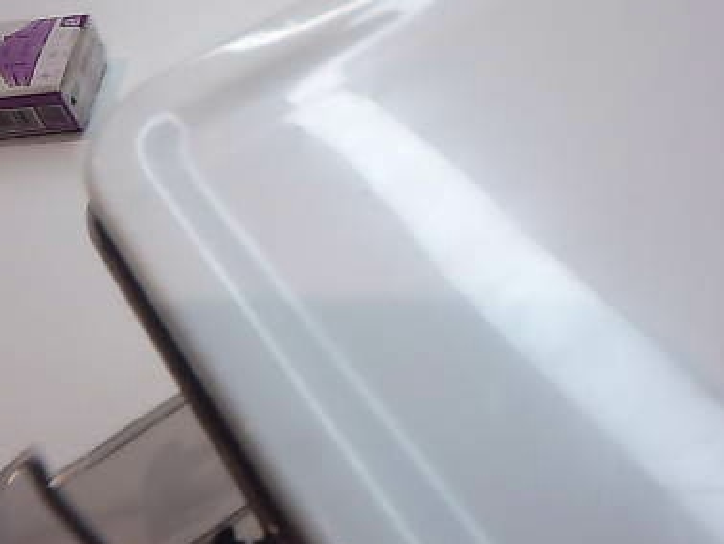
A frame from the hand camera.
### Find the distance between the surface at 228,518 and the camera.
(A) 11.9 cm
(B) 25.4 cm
(B) 25.4 cm

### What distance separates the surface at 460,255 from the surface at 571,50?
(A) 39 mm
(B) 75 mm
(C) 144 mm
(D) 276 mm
(A) 39 mm

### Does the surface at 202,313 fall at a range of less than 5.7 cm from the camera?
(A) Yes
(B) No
(B) No

